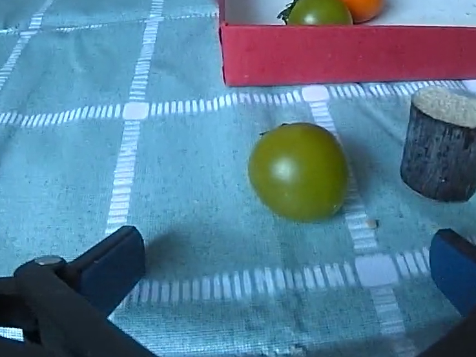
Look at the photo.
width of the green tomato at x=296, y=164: 3 cm
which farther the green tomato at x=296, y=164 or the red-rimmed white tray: The red-rimmed white tray
